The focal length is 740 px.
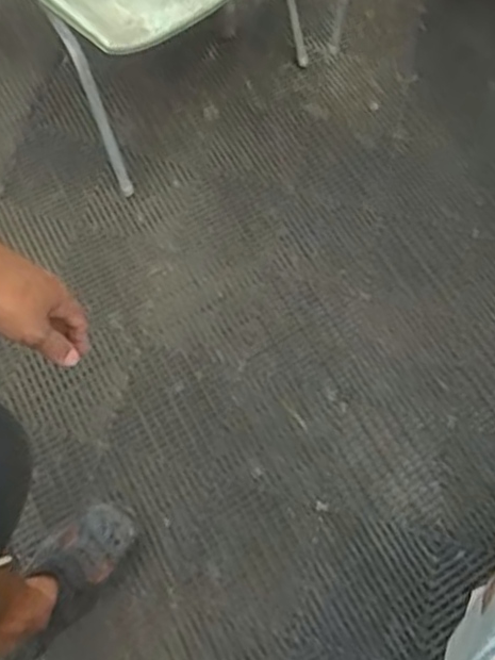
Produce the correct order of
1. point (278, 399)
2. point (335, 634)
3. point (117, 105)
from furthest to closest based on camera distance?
1. point (117, 105)
2. point (278, 399)
3. point (335, 634)

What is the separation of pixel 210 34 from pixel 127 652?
1.245 metres

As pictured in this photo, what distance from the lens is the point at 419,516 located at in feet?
4.430

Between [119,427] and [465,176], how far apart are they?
878mm

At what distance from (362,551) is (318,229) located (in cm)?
61.0

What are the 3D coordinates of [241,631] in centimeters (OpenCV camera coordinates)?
(-0.8, 46.9, 129.8)

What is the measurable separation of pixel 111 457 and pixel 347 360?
1.523 feet

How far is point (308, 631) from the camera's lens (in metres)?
1.295

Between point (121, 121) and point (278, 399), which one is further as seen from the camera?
point (121, 121)

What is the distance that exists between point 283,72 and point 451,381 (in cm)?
77.4

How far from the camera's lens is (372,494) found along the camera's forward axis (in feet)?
4.482

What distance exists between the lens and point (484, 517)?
1.352m

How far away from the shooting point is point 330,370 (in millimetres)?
1437

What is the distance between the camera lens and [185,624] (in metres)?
1.303

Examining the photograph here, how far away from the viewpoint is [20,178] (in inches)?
60.83

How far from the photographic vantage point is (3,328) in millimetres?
610

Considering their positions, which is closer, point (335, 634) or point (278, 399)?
point (335, 634)

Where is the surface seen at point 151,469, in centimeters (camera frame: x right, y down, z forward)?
(-16.7, 23.6, 137.6)

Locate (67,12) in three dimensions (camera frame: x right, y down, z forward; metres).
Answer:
(-0.330, -0.576, 1.276)

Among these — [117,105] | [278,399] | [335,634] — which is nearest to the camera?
[335,634]

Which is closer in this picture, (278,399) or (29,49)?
(278,399)

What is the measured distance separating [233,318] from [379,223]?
36.9 cm

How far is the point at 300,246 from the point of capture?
1.519 meters
